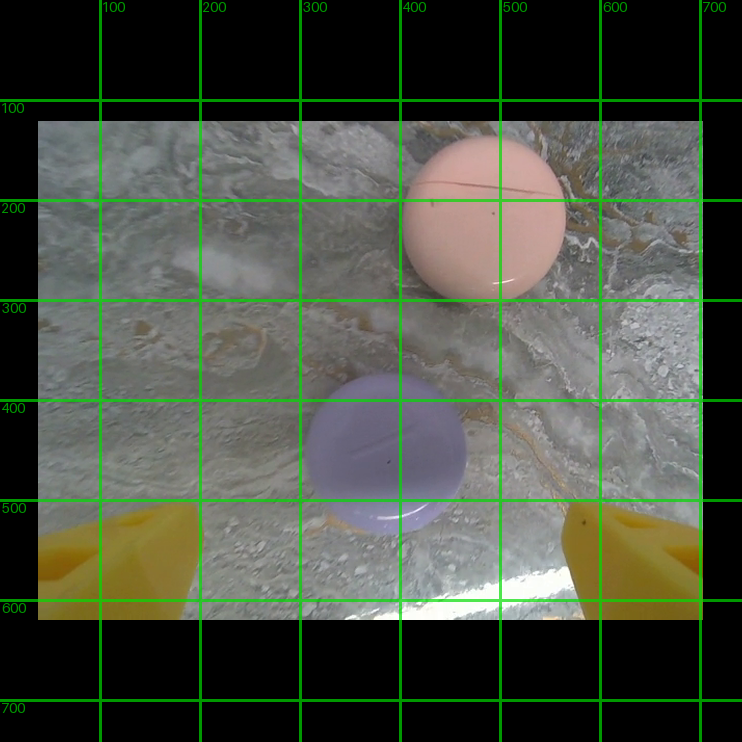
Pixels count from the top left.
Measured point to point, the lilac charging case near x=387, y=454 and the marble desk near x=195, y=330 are 8 centimeters apart.
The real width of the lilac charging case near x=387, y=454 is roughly 5 centimeters.
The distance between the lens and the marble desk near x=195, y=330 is 14 centimeters.
